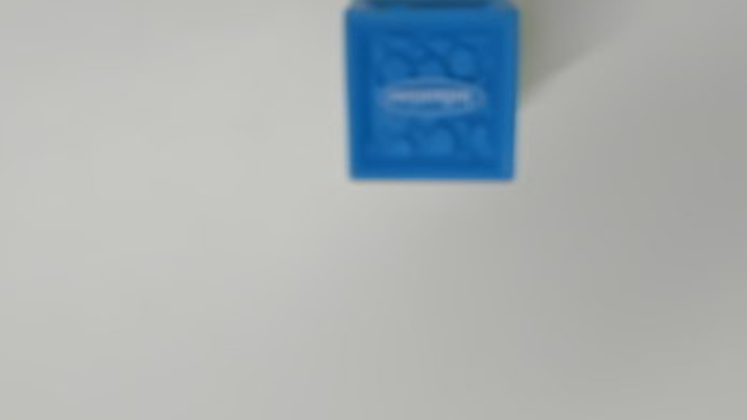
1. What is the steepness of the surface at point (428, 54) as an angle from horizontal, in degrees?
1
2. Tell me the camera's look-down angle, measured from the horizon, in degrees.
73
